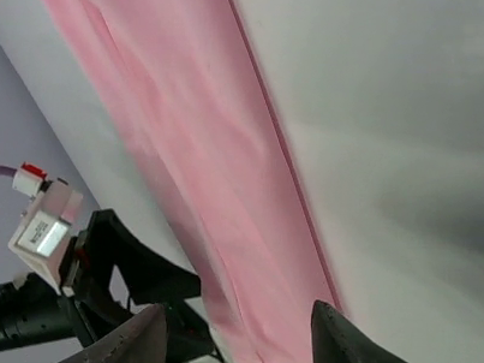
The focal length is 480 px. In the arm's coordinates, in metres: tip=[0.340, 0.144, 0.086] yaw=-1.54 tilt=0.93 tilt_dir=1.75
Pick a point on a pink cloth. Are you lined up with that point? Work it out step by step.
Pink cloth: pixel (150, 29)
Spot straight below the gripper: (372, 219)
Offset right in the image ≈ -0.127 m
Offset up in the image ≈ 0.016 m
Image right, in the arm's axes = (cos(yaw), sin(yaw)) = (cos(-1.54), sin(-1.54)) = (0.031, -1.000)
Image up, in the arm's axes = (-sin(yaw), cos(yaw)) = (1.000, 0.031)
Move = offset right · image right + offset up · image up = -0.127 · (0.031, -1.000) + 0.016 · (1.000, 0.031) = (0.012, 0.127) m
Goal = tip + move = (0.340, 0.144) + (0.012, 0.127) = (0.352, 0.271) m
Distance to move = √(0.012² + 0.127²) = 0.128 m
Lined up (within 0.02 m)? 0.128 ≥ 0.02, so no
